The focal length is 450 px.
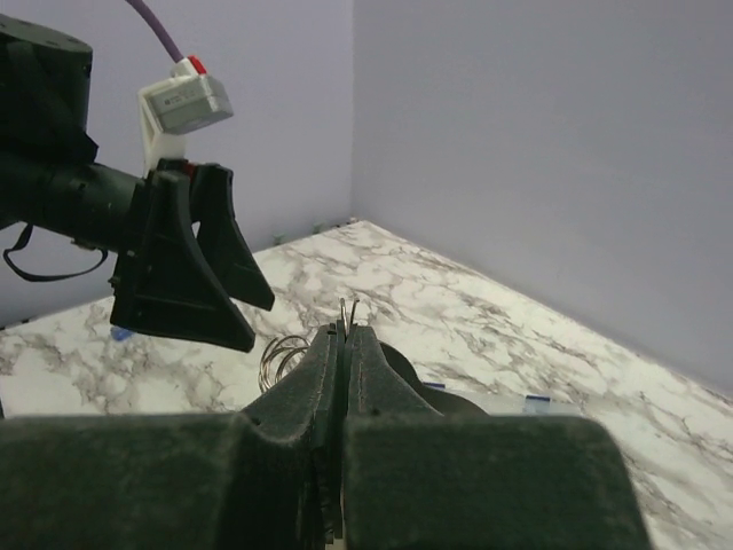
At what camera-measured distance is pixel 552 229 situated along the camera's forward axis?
27.61 inches

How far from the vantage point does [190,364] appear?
1.916 feet

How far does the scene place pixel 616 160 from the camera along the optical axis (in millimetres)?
598

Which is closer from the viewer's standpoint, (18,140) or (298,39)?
(18,140)

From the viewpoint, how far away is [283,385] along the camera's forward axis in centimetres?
9.2

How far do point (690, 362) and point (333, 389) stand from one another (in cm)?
68.7

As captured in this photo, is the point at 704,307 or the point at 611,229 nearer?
the point at 704,307

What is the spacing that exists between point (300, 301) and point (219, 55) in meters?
0.429

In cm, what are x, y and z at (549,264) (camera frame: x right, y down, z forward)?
(28.9, -2.3, 72.3)

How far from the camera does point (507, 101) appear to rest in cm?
69.0

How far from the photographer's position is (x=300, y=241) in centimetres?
91.4

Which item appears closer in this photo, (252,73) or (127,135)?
(127,135)

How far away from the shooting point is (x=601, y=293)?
0.672m

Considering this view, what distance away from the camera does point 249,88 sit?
0.792m

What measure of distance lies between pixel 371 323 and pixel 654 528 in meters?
0.409

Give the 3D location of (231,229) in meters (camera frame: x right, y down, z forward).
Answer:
(-0.113, -0.040, 0.367)

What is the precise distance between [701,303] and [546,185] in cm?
26.0

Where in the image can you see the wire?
(344, 308)
